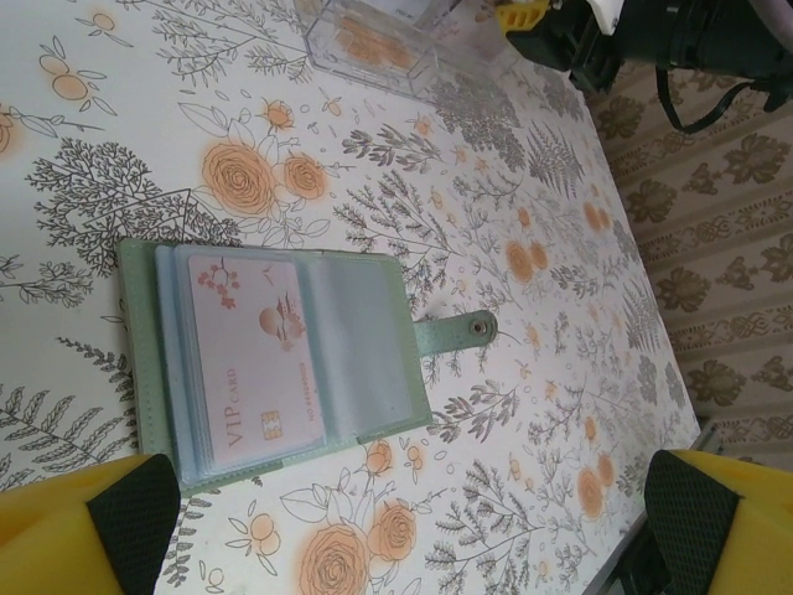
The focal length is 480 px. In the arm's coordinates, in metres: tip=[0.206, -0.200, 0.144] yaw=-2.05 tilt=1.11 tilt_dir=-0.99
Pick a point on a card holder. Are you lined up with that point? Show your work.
Card holder: pixel (371, 353)
Spot straight below the gripper: (163, 501)
Error right in the image ≈ 0.092 m
Error up in the image ≈ 0.077 m
Image right, in the arm's axes = (cos(yaw), sin(yaw)) = (cos(-2.05), sin(-2.05)) = (-0.461, -0.887)
Image up, in the arm's axes = (-sin(yaw), cos(yaw)) = (0.887, -0.461)
Move = error right × image right + error up × image up = 0.092 × (-0.461, -0.887) + 0.077 × (0.887, -0.461) = (0.026, -0.117) m
Goal = tip + move = (0.206, -0.200) + (0.026, -0.117) = (0.232, -0.317) m
Length of the move = √(0.026² + (-0.117)²) = 0.120 m
Lined up (within 0.02 m)? 0.120 ≥ 0.02, so no
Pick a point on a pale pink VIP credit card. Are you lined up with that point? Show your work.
Pale pink VIP credit card: pixel (248, 360)
Spot straight below the gripper: (163, 501)
Error right in the image ≈ 0.021 m
Error up in the image ≈ 0.057 m
Image right, in the arm's axes = (cos(yaw), sin(yaw)) = (cos(-2.05), sin(-2.05)) = (-0.461, -0.887)
Image up, in the arm's axes = (-sin(yaw), cos(yaw)) = (0.887, -0.461)
Move = error right × image right + error up × image up = 0.021 × (-0.461, -0.887) + 0.057 × (0.887, -0.461) = (0.041, -0.045) m
Goal = tip + move = (0.206, -0.200) + (0.041, -0.045) = (0.247, -0.245) m
Length of the move = √(0.041² + (-0.045)²) = 0.061 m
Lined up (within 0.02 m)? 0.061 ≥ 0.02, so no
